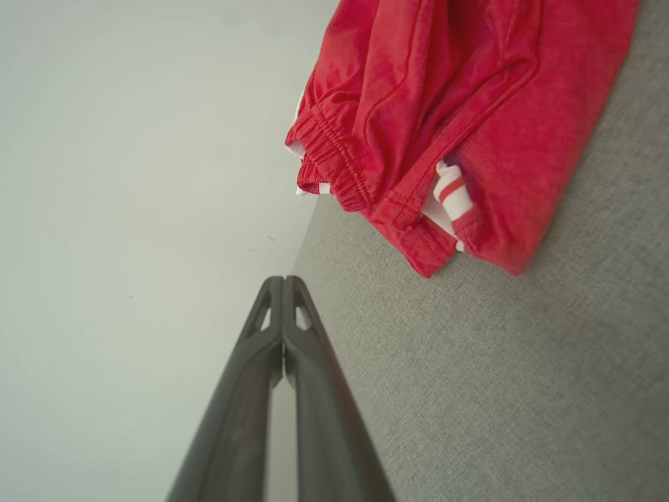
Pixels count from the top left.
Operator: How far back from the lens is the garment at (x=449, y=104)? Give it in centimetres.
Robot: 15.7 centimetres
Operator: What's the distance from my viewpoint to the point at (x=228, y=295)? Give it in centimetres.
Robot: 66.5 centimetres
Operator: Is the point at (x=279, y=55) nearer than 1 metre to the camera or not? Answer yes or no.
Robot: Yes
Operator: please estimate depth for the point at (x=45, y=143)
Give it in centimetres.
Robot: 46.3 centimetres
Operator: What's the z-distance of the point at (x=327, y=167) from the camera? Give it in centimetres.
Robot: 17.2 centimetres
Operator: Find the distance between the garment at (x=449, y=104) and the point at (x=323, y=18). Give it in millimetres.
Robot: 405 millimetres
